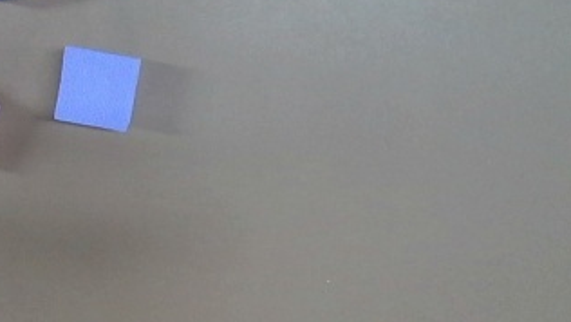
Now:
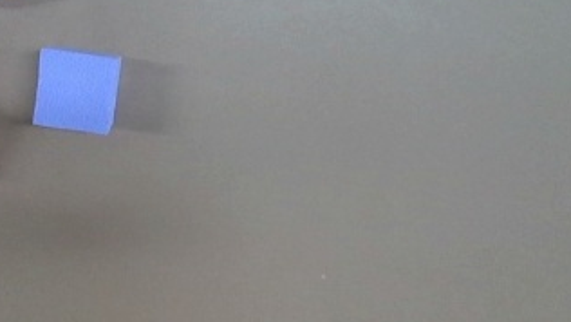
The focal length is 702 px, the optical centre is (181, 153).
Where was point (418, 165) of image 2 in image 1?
[424, 175]
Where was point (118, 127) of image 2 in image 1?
[135, 126]
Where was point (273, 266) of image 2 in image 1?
[280, 269]
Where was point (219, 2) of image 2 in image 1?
[237, 10]
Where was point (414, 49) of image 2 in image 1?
[424, 62]
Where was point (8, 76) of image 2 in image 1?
[31, 73]
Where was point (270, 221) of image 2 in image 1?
[278, 224]
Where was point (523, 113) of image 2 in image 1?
[528, 128]
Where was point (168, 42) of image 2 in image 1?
[187, 46]
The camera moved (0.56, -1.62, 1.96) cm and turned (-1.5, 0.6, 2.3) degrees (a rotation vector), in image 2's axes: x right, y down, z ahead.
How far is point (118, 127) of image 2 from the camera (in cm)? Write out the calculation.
In image 1: (135, 126)
Lens distortion: small
With the camera's turn undone = (135, 126) rotated by (1.5, -0.6, -2.3) degrees = (126, 110)
Parallax in y = 110 − 127 = -17 px
Pixels from centre = 110 − 153 = -43 px
Depth = (focal length × move down − pixels from centre × move ahead) ÷ parallax = (702 × (-1.62) − (-43) × 1.96) ÷ (-17) = (-1137.24 − (-84.28)) ÷ (-17) = -1052.96 ÷ (-17) = 61.9 cm
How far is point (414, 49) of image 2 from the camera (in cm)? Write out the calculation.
In image 1: (424, 62)
Lens distortion: small
With the camera's turn undone = (424, 62) rotated by (1.5, -0.6, -2.3) degrees = (413, 34)
Parallax in y = 34 − 49 = -15 px
Pixels from centre = 34 − 153 = -119 px
Depth = (focal length × move down − pixels from centre × move ahead) ÷ parallax = (702 × (-1.62) − (-119) × 1.96) ÷ (-15) = (-1137.24 − (-233.24)) ÷ (-15) = -904 ÷ (-15) = 60.3 cm
